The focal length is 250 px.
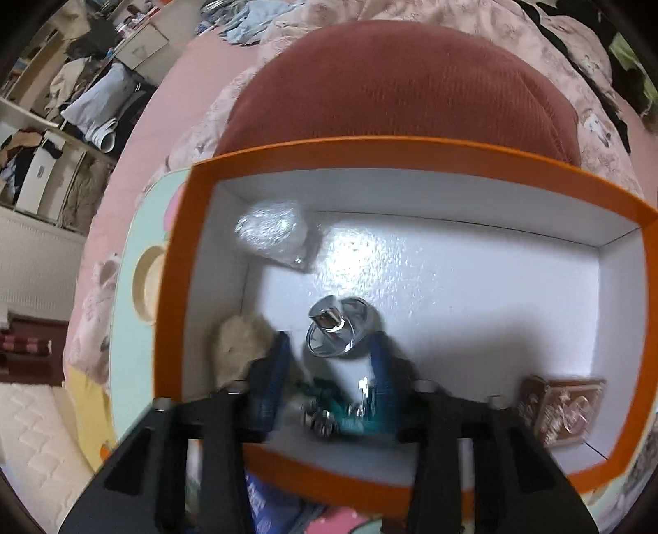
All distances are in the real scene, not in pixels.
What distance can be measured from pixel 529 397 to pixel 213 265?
186 mm

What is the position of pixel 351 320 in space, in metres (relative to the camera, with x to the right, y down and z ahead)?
(0.011, 0.020, 0.115)

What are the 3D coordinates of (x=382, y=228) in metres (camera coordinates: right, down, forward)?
(0.029, -0.025, 0.131)

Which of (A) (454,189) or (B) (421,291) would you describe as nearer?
(A) (454,189)

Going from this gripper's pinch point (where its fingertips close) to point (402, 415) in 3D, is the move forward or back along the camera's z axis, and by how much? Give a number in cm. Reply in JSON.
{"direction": "back", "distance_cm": 6.2}

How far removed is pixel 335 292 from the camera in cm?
13.4

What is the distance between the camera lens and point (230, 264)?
138 millimetres

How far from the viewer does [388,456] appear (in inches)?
4.27

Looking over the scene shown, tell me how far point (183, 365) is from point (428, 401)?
4.43 inches

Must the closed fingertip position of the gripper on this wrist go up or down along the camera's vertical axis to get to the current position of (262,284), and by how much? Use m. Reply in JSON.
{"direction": "up", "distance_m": 0.032}

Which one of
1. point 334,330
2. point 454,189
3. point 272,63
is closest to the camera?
point 454,189

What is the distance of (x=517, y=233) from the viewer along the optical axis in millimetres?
107

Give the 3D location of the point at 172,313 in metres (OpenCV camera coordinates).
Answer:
(-0.074, 0.018, 0.104)

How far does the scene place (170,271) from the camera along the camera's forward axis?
103 mm

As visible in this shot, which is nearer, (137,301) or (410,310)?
(410,310)

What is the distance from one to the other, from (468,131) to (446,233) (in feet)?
0.204

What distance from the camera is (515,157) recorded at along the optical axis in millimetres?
63

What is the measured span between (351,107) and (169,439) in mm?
178

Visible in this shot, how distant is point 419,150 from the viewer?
0.254 feet

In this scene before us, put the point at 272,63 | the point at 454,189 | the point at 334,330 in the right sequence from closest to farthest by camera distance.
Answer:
1. the point at 454,189
2. the point at 334,330
3. the point at 272,63

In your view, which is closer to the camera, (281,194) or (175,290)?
(175,290)

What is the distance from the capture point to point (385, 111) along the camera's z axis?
0.397 feet

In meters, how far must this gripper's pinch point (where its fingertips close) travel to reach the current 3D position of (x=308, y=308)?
0.023

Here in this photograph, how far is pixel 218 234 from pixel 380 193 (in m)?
0.087

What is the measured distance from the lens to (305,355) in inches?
5.21

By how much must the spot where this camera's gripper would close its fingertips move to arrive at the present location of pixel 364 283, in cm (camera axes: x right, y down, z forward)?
(1.8, -3.3, 0.1)

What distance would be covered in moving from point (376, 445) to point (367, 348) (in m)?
0.055
